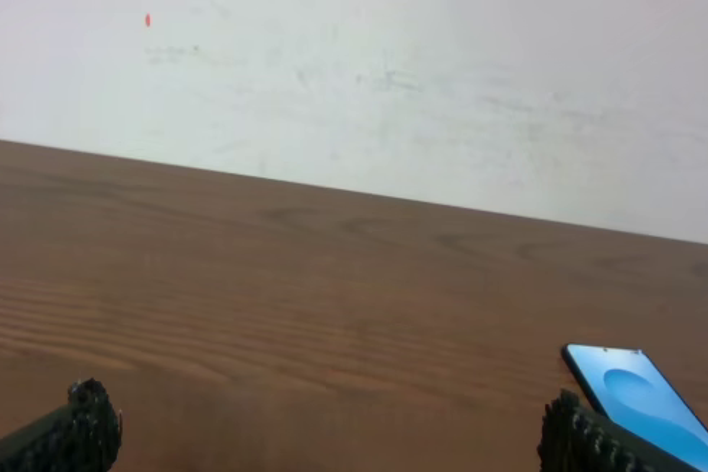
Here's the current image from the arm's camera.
[INFO] forward reach from fingertips to the phone at (629, 390): 20.9 centimetres
[INFO] sideways offset of the phone at (629, 390) from fingertips: 23.3 centimetres right
